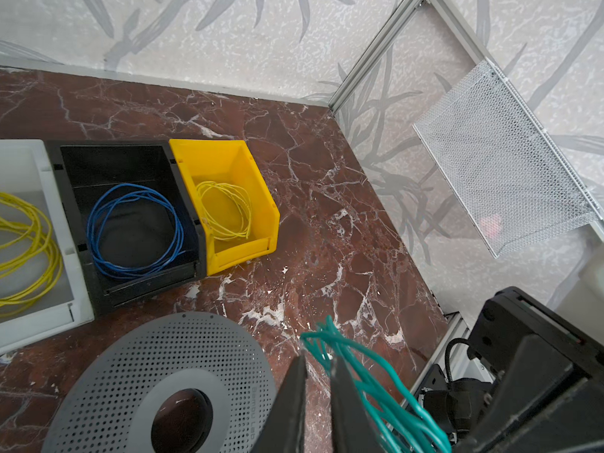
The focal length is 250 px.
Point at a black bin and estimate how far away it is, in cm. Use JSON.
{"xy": [91, 165], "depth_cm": 31.7}
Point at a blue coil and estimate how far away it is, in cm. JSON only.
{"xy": [114, 271], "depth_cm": 31.1}
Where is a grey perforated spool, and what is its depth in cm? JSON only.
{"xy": [192, 350], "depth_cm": 27.7}
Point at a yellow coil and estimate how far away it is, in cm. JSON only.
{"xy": [41, 239], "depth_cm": 26.1}
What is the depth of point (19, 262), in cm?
23.8
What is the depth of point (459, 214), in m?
0.692
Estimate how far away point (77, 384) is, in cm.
22.0
